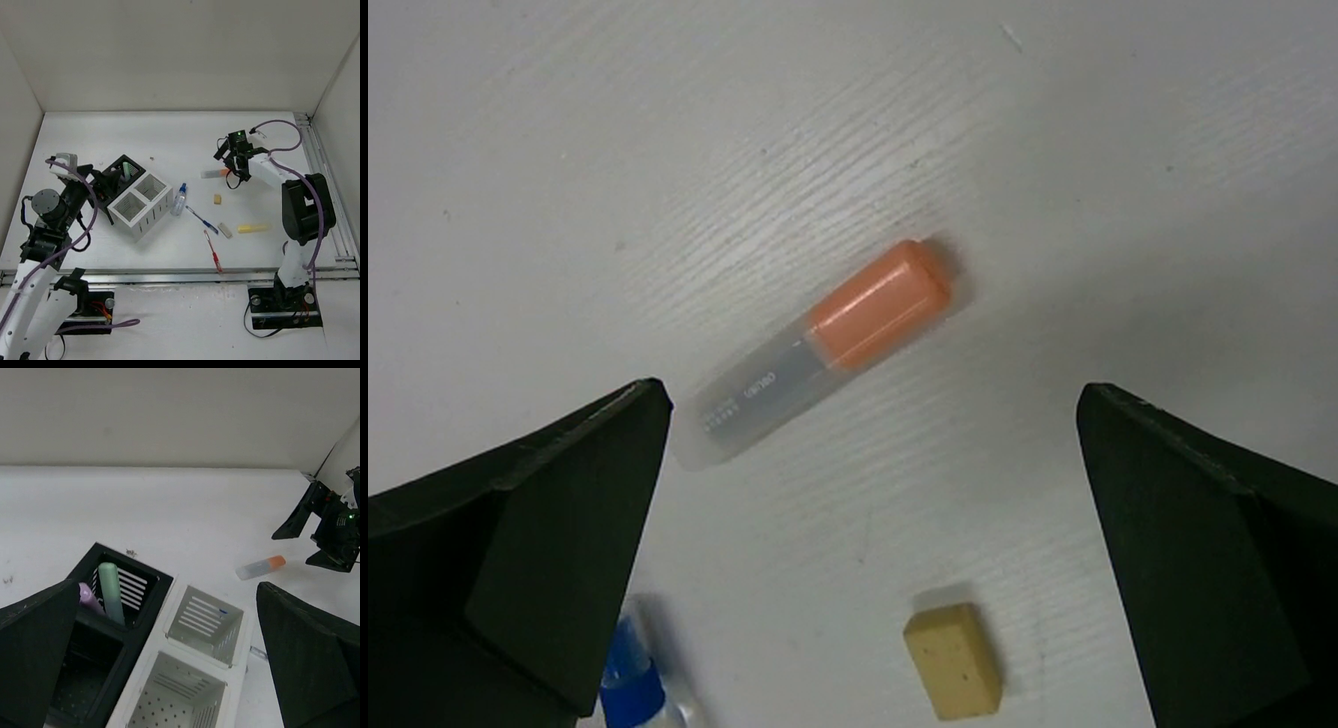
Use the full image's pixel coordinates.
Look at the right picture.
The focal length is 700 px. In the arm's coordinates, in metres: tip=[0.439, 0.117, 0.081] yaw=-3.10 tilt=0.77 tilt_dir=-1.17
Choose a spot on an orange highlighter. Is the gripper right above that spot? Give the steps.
Orange highlighter: at (824, 346)
Where the gripper would land: (949, 334)
Error right in the image ≈ -0.035 m
Error up in the image ≈ -0.003 m
Image right, in the arm's axes = (cos(yaw), sin(yaw)) = (cos(-3.10), sin(-3.10)) = (-0.999, -0.042)
Image up, in the arm's axes = (-sin(yaw), cos(yaw)) = (0.042, -0.999)
Move = error right * image right + error up * image up = -0.035 * (-0.999, -0.042) + (-0.003) * (0.042, -0.999) = (0.035, 0.004) m
New position = tip + move = (0.439, 0.117) + (0.035, 0.004) = (0.474, 0.121) m
Length of the move = sqrt(0.035^2 + 0.004^2) = 0.035 m
Lined up (within 0.02 m)? 0.035 >= 0.02, so no
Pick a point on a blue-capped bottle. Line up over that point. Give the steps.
Blue-capped bottle: at (632, 677)
Where the gripper would land: (949, 334)
Error right in the image ≈ -0.117 m
Error up in the image ≈ -0.134 m
Image right, in the arm's axes = (cos(yaw), sin(yaw)) = (cos(-3.10), sin(-3.10)) = (-0.999, -0.042)
Image up, in the arm's axes = (-sin(yaw), cos(yaw)) = (0.042, -0.999)
Move = error right * image right + error up * image up = -0.117 * (-0.999, -0.042) + (-0.134) * (0.042, -0.999) = (0.111, 0.139) m
New position = tip + move = (0.439, 0.117) + (0.111, 0.139) = (0.550, 0.256) m
Length of the move = sqrt(0.111^2 + 0.139^2) = 0.178 m
Lined up already (within 0.02 m)? 0.178 >= 0.02, so no
